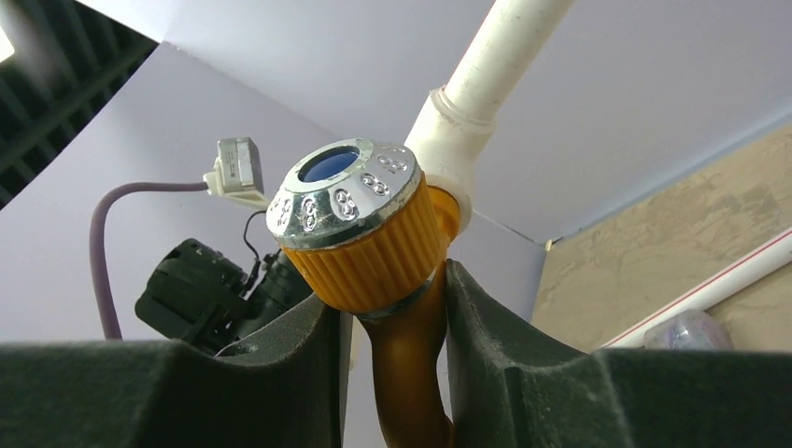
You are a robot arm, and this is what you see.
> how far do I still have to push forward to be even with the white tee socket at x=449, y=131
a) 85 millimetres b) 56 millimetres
b
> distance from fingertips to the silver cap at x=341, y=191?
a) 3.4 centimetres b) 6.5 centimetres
b
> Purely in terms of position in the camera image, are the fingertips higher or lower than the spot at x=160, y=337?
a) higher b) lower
a
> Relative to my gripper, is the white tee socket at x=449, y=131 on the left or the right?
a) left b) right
b
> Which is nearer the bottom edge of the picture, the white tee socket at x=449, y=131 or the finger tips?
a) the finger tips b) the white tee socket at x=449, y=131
a
